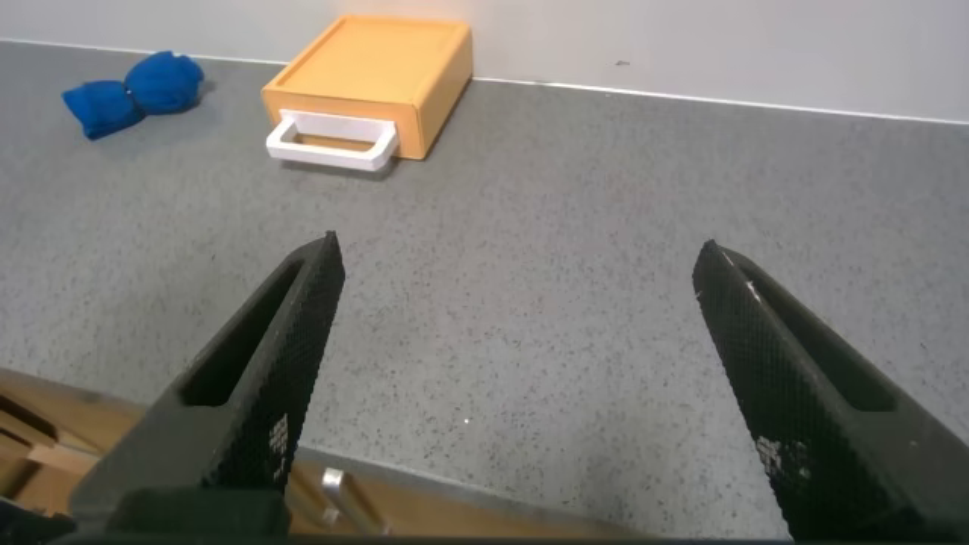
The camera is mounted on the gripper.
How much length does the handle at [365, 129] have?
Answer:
152mm
